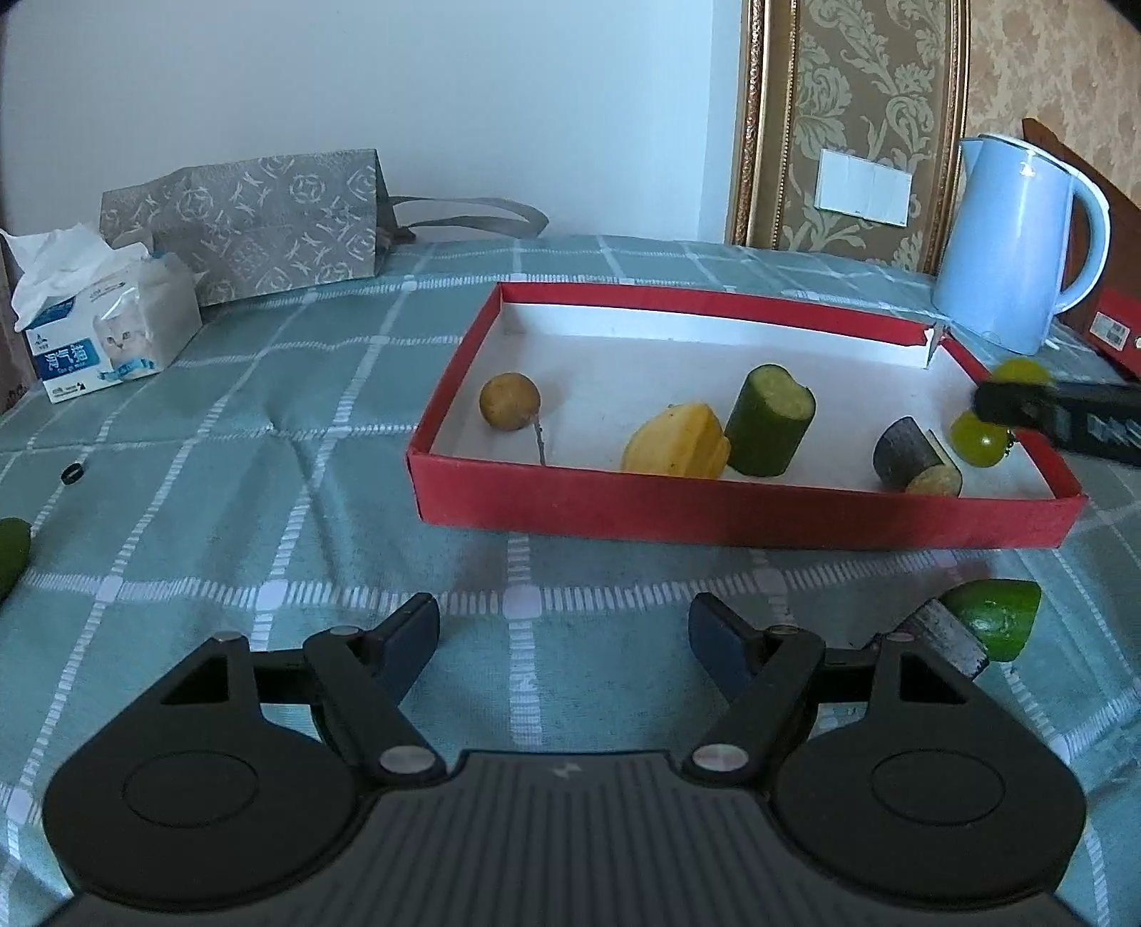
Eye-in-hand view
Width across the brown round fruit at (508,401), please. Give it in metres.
Approximately 0.028 metres.
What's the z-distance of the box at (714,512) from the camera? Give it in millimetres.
Approximately 181 millimetres.
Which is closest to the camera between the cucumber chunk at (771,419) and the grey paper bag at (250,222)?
The cucumber chunk.
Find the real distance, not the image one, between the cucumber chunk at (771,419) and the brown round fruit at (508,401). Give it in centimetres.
Approximately 11.3 centimetres.
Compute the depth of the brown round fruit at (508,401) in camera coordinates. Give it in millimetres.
Approximately 235 millimetres.
